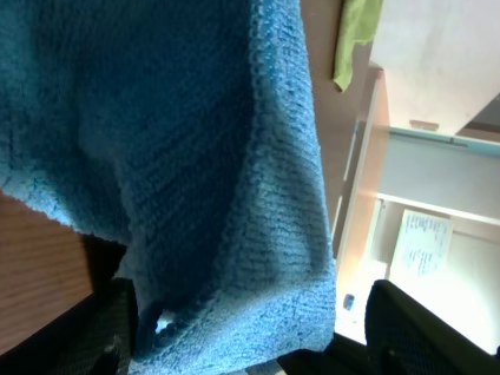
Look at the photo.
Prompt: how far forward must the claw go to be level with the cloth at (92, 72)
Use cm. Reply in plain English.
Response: Depth-wise, along the approach, the cloth at (92, 72) lies in front of the fingers by 5 centimetres.

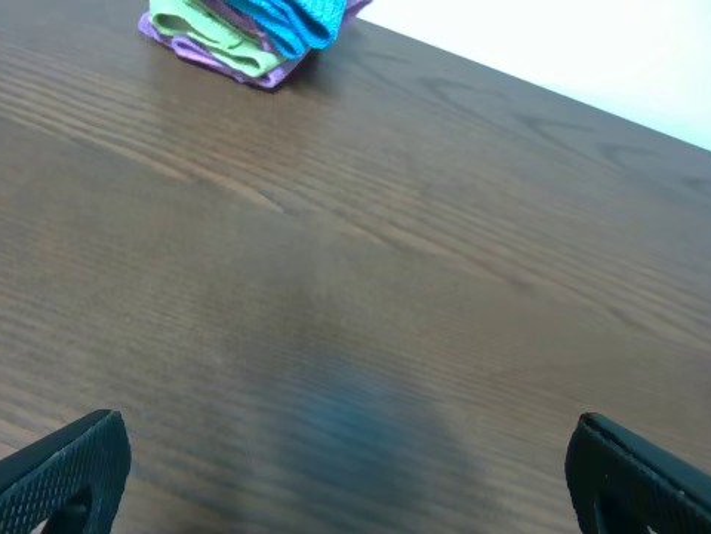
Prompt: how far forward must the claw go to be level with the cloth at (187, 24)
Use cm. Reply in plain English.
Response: Depth-wise, along the approach, the cloth at (187, 24) lies in front of the fingers by 34 centimetres.

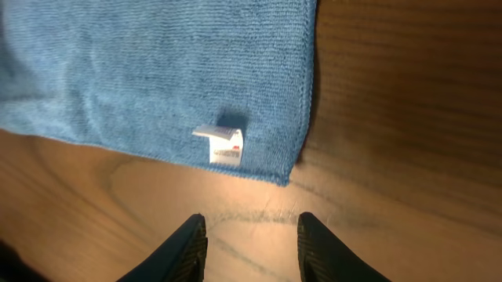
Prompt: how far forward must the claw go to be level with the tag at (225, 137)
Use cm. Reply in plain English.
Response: Depth-wise, along the approach, the tag at (225, 137) lies in front of the fingers by 5 centimetres.

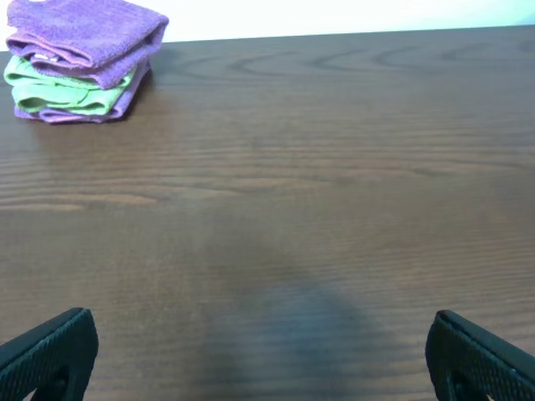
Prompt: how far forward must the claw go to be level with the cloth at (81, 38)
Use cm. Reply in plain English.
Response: Depth-wise, along the approach, the cloth at (81, 38) lies in front of the fingers by 33 centimetres.

